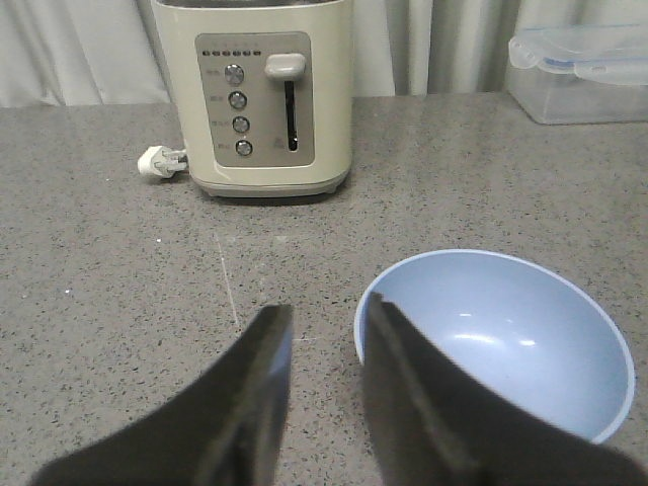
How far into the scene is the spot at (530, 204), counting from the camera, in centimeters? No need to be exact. ~44 centimeters
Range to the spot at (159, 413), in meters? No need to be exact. ~0.07 meters
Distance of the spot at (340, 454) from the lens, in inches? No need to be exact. ~10 inches
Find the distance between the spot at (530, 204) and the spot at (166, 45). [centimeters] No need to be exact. ~33 centimeters
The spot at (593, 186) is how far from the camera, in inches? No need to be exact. ~18 inches
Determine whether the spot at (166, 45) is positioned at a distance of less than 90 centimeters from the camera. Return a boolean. True
